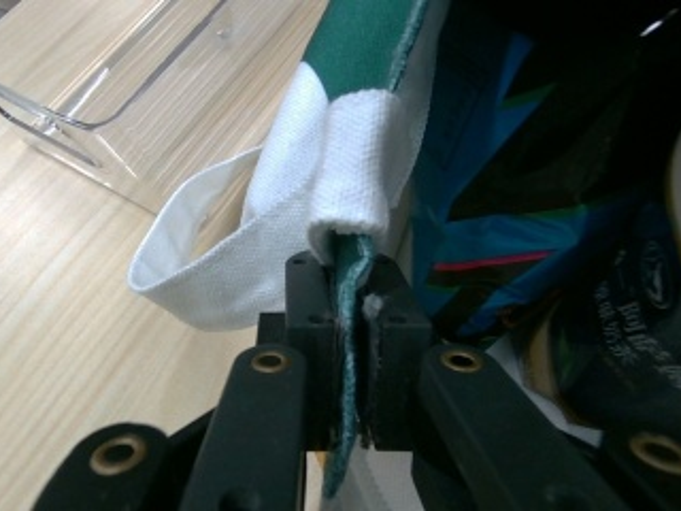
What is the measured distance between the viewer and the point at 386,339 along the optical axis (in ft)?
0.251

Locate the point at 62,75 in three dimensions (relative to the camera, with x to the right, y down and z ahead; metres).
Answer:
(-0.186, -0.120, 0.292)

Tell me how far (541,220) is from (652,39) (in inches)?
1.62

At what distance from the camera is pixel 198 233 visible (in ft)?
0.706

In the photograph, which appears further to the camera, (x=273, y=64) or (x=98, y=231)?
(x=273, y=64)

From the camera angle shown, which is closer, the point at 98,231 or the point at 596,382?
the point at 596,382

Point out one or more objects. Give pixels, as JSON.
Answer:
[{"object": "white handle strap", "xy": [318, 177]}]

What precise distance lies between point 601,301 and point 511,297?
22 mm

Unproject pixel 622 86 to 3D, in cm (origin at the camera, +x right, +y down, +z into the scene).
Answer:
(5.5, -3.3, 9.5)

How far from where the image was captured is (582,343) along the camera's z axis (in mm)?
124

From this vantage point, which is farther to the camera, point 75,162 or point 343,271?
point 75,162

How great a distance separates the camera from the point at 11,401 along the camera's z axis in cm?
19.5

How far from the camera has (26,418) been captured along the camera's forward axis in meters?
0.191

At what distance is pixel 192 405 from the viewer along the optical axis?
18.5cm

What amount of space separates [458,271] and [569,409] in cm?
4.8

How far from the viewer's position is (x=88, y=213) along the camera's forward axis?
0.778 feet

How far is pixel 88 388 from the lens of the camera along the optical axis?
0.634 ft
